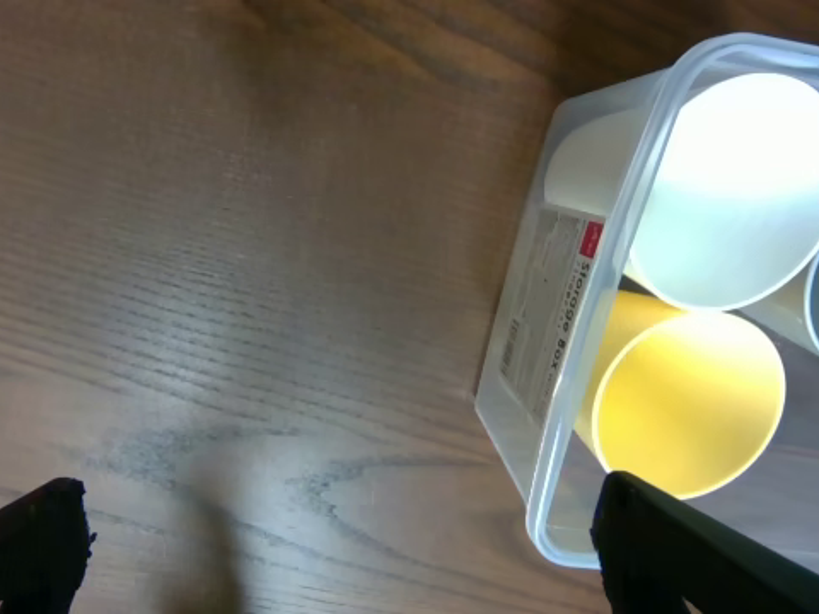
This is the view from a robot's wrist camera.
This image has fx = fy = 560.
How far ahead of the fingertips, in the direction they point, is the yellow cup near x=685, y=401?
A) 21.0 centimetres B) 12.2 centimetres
B)
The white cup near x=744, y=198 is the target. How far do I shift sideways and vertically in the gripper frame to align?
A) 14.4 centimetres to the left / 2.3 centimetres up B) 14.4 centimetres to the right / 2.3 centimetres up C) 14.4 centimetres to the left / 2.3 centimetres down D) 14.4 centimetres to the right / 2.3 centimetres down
B)
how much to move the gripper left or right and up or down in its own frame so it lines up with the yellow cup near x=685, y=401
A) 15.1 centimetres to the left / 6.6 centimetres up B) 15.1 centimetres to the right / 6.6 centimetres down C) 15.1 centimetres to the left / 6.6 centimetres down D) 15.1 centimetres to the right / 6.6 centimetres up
B)
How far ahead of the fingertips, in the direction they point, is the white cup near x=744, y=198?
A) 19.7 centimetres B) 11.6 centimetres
B)
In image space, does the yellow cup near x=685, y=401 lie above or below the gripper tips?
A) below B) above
B)
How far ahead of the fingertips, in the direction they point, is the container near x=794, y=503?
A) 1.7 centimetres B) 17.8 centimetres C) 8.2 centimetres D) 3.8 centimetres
B)
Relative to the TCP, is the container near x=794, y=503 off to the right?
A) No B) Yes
B)
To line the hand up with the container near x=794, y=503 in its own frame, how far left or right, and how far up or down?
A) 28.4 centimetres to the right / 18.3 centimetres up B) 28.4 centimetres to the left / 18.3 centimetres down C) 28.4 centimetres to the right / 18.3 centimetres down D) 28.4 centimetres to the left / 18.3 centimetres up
C)
